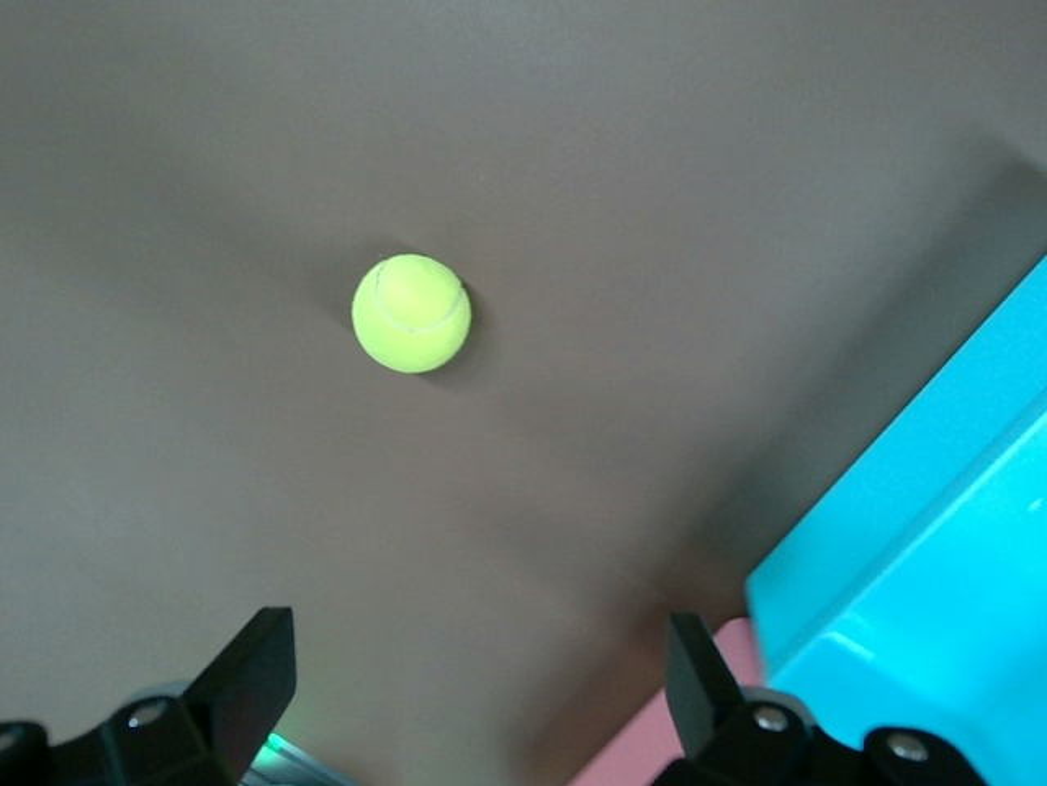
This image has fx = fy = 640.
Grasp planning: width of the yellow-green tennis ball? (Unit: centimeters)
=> 6.8 centimetres
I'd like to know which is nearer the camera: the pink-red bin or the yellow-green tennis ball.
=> The yellow-green tennis ball
